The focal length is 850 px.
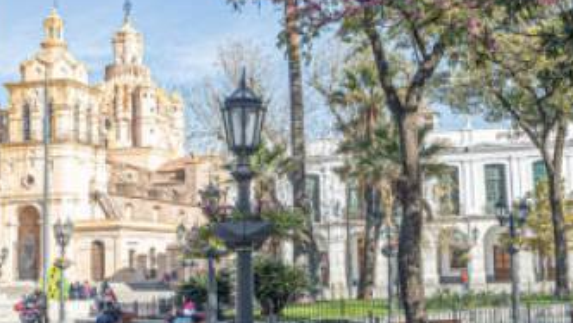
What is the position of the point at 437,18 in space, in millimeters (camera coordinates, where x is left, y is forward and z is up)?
(-2060, 11446, 1950)

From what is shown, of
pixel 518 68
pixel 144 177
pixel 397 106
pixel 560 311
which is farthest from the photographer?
pixel 144 177

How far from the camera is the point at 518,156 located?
49.1 m

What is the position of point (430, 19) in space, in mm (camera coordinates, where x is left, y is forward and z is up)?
(-1976, 11508, 1935)

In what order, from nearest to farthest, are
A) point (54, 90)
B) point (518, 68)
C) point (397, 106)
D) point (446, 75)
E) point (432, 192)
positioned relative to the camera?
1. point (397, 106)
2. point (518, 68)
3. point (446, 75)
4. point (432, 192)
5. point (54, 90)

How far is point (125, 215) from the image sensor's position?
214 feet

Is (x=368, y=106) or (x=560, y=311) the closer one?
(x=560, y=311)

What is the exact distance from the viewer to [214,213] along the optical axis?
18.1 meters

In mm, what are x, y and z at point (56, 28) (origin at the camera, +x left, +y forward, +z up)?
(17006, 64804, 9855)

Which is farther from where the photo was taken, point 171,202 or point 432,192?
point 171,202

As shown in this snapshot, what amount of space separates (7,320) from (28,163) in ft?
97.7

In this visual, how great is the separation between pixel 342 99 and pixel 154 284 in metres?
28.9

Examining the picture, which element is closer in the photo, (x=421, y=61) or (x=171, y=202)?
(x=421, y=61)

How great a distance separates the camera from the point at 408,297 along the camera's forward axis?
42.1 feet

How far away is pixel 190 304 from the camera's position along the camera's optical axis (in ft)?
81.7

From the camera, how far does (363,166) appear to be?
2912 cm

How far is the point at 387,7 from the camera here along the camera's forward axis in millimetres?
11684

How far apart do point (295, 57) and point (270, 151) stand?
2.85 meters

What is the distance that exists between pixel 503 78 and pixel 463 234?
27923 millimetres

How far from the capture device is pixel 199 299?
25538 millimetres

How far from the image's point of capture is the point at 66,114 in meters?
63.4

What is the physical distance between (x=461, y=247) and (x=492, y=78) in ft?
94.1

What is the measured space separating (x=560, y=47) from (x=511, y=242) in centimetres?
1123
